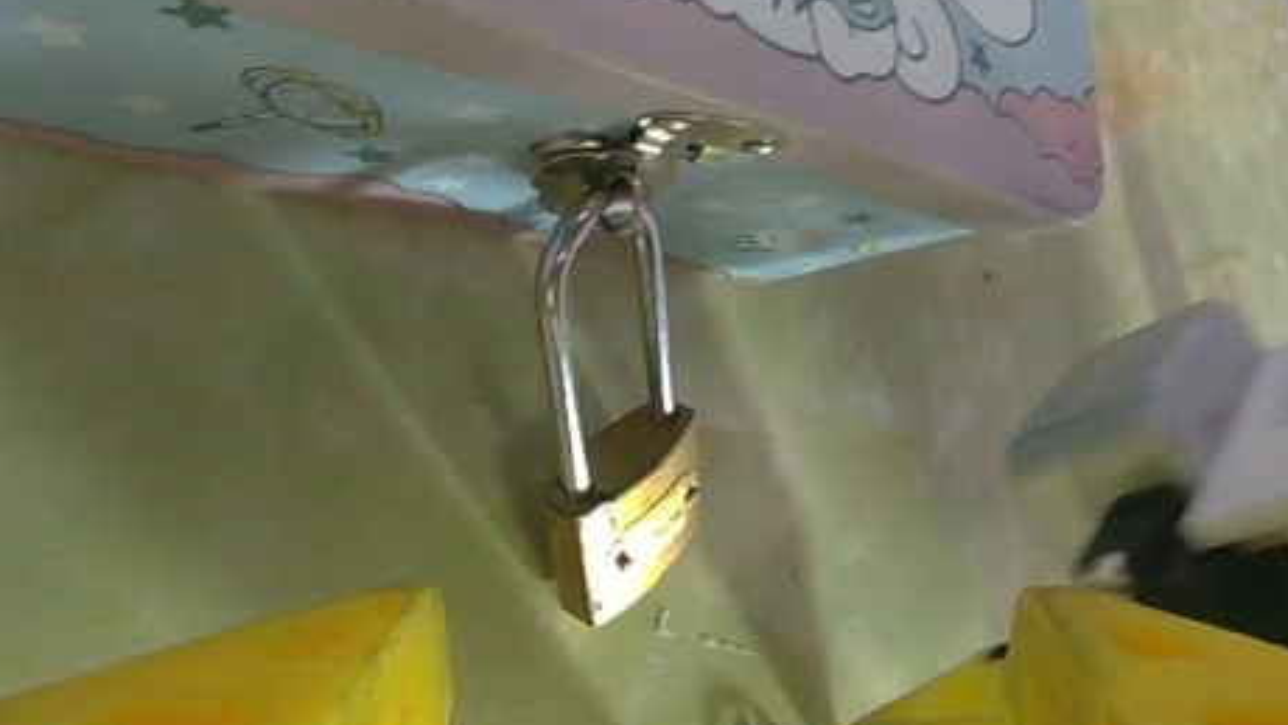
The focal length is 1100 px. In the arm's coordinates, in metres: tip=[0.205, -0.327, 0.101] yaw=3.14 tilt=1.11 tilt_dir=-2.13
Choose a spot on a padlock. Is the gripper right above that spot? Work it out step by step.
Padlock: at (631, 482)
Going straight down, the gripper lands at: (275, 588)
Gap right in the image ≈ 0.044 m
Gap up in the image ≈ 0.017 m
Image right, in the arm's axes = (cos(yaw), sin(yaw)) = (cos(3.14), sin(3.14)) = (-1.000, 0.002)
Image up, in the arm's axes = (-sin(yaw), cos(yaw)) = (-0.002, -1.000)
Move = gap right × image right + gap up × image up = 0.044 × (-1.000, 0.002) + 0.017 × (-0.002, -1.000) = (-0.044, -0.017) m
Target = tip + move = (0.205, -0.327) + (-0.044, -0.017) = (0.161, -0.344) m
Distance to move = √((-0.044)² + (-0.017)²) = 0.047 m
Lined up (within 0.02 m)? 0.047 ≥ 0.02, so no
